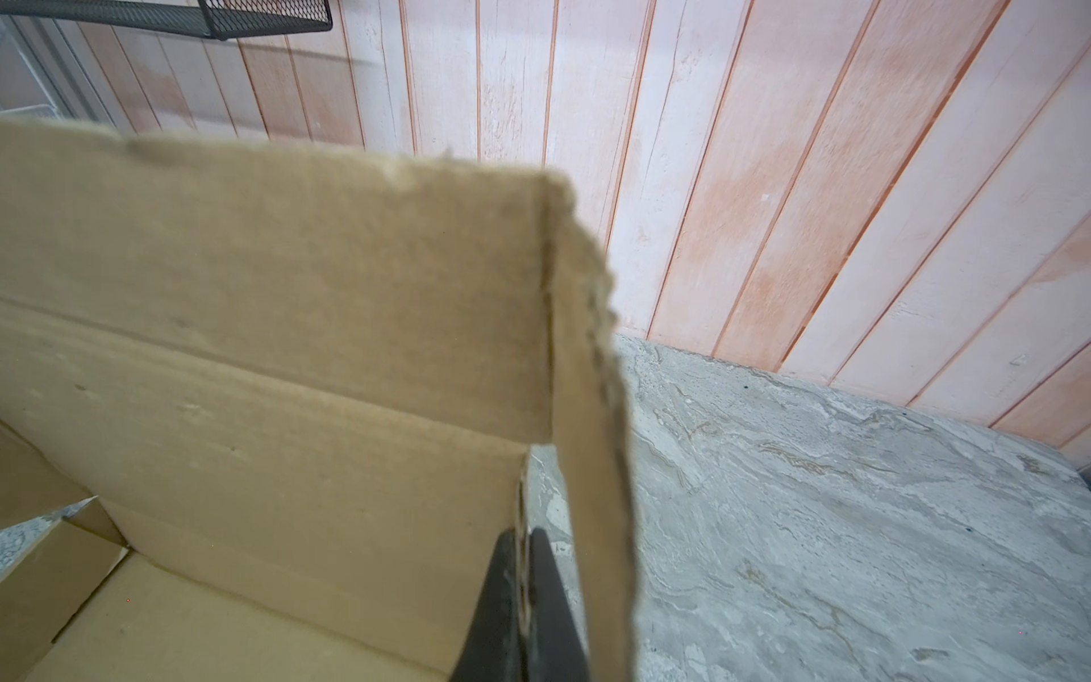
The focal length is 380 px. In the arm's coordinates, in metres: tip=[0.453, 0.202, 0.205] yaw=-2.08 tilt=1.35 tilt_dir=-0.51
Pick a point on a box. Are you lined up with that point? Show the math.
Box: at (301, 335)
Going straight down, the gripper lands: below the image
Error right in the image ≈ -0.045 m
Error up in the image ≈ 0.022 m
Image right, in the arm's axes = (cos(yaw), sin(yaw)) = (cos(-2.08), sin(-2.08)) = (-0.487, -0.873)
Image up, in the arm's axes = (-sin(yaw), cos(yaw)) = (0.873, -0.487)
Move = error right × image right + error up × image up = -0.045 × (-0.487, -0.873) + 0.022 × (0.873, -0.487) = (0.041, 0.029) m
Goal = tip + move = (0.453, 0.202) + (0.041, 0.029) = (0.494, 0.231) m
Distance to move = √(0.041² + 0.029²) = 0.050 m
Lined up (within 0.02 m)? 0.050 ≥ 0.02, so no
